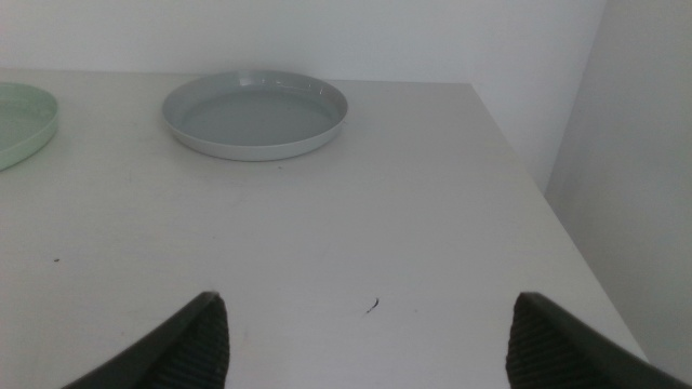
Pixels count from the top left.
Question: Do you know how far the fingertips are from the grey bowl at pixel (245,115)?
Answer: 436 mm

